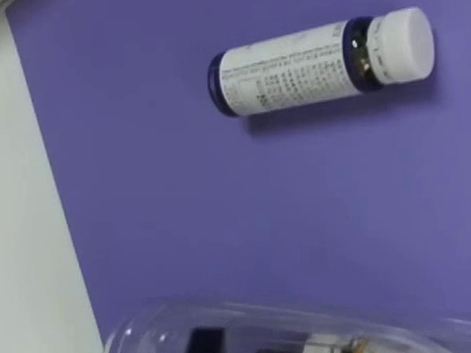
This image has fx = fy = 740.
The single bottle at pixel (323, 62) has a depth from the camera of 24 centimetres.
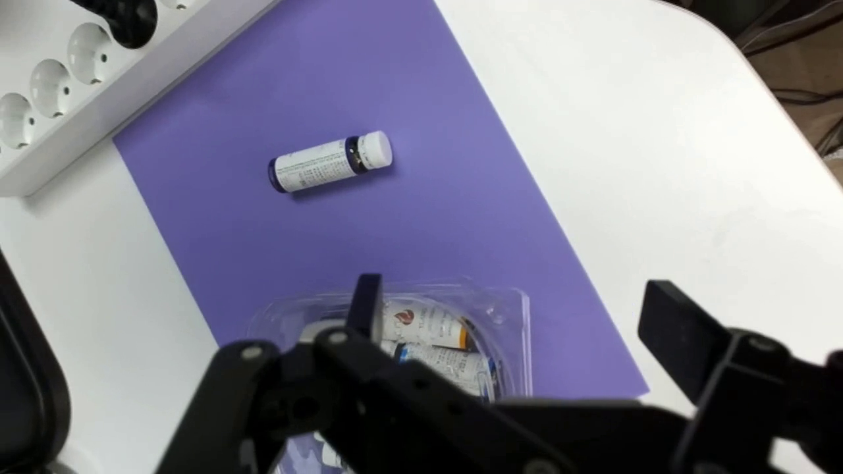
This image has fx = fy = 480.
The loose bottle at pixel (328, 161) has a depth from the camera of 30 centimetres.
